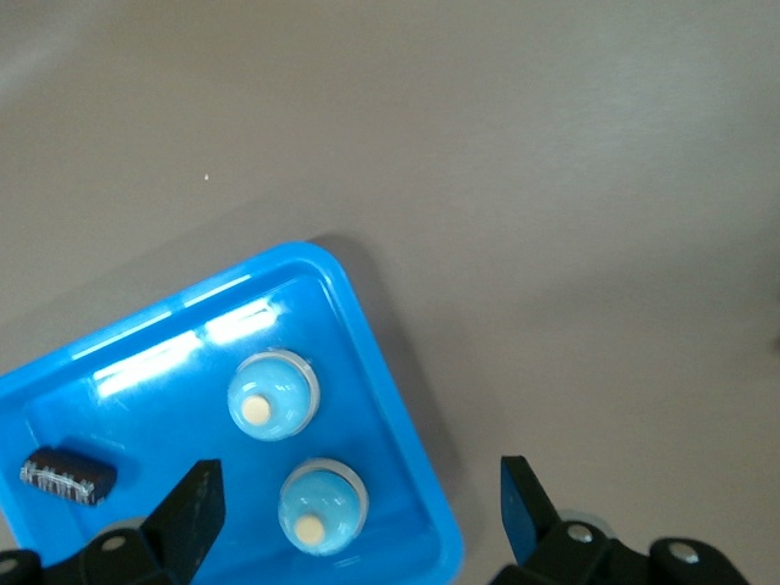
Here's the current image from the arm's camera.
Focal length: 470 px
(1) Robot, is the capacitor at (67, 475) under 9 inches from your finger tips? Return a boolean.
Solution: false
